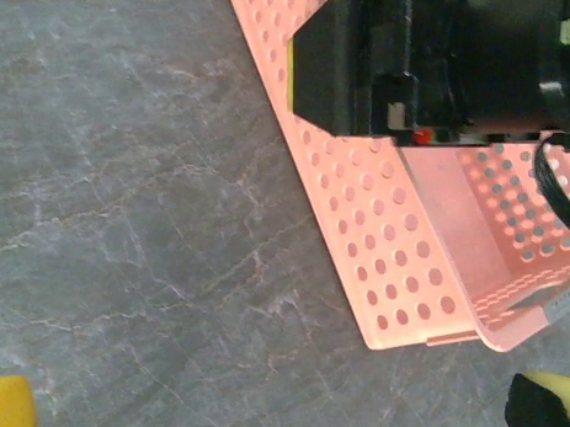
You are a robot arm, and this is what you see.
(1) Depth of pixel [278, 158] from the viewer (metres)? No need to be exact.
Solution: The camera is 0.31 metres from pixel [278, 158].
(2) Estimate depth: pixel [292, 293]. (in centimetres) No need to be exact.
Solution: Its depth is about 28 centimetres.
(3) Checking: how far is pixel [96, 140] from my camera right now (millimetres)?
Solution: Looks like 241 millimetres.
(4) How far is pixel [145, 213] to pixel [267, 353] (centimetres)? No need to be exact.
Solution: Somewhere around 10 centimetres.
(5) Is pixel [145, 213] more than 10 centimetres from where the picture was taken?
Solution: Yes
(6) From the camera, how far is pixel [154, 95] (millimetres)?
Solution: Pixel [154, 95] sits about 272 millimetres away.
